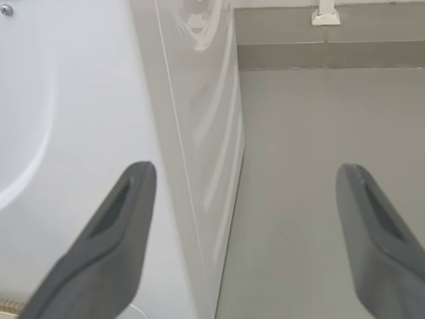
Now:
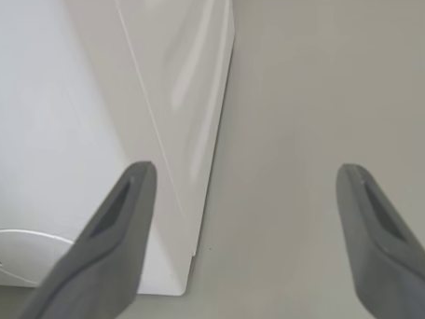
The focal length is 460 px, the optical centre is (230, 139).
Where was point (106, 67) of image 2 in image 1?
[173, 187]
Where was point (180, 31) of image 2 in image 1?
[210, 155]
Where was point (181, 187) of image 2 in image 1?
[207, 266]
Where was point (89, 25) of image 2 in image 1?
[168, 164]
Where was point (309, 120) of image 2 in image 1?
[304, 218]
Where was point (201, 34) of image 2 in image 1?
[223, 154]
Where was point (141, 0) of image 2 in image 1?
[191, 142]
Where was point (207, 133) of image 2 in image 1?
[224, 227]
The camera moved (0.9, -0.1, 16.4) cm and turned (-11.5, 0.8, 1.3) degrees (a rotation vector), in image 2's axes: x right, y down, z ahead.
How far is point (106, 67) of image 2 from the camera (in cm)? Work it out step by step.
Same point in image 1: (173, 187)
Lens distortion: small
Without the rotation = (173, 187) rotated by (11.5, -0.8, -1.3) degrees = (167, 96)
Shift in x = 167 − 106 = 61 px
Pixels from centre = 167 − 230 = -63 px
Depth = (focal length × move right − pixels from centre × move ahead) / shift = (460 × 0.9 − (-63) × 16.4) / 61 = (414 − (-1033.2)) / 61 = 1447.2 / 61 = 23.7 cm
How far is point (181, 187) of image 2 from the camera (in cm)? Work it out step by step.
Same point in image 1: (207, 266)
Lens distortion: small
Without the rotation = (207, 266) rotated by (11.5, -0.8, -1.3) degrees = (203, 171)
Shift in x = 203 − 181 = 22 px
Pixels from centre = 203 − 230 = -27 px
Depth = (focal length × move right − pixels from centre × move ahead) / shift = (460 × 0.9 − (-27) × 16.4) / 22 = (414 − (-442.8)) / 22 = 856.8 / 22 = 38.9 cm
